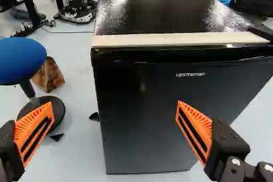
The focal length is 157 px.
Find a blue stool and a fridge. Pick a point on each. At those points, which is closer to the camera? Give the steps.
Blue stool: pixel (9, 62), depth ~ 64.8 cm
Fridge: pixel (166, 16), depth ~ 47.6 cm
Depths: 47.6 < 64.8
Closer to the camera: fridge
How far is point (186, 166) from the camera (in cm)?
81.1
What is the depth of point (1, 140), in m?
0.11
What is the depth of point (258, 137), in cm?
97.3
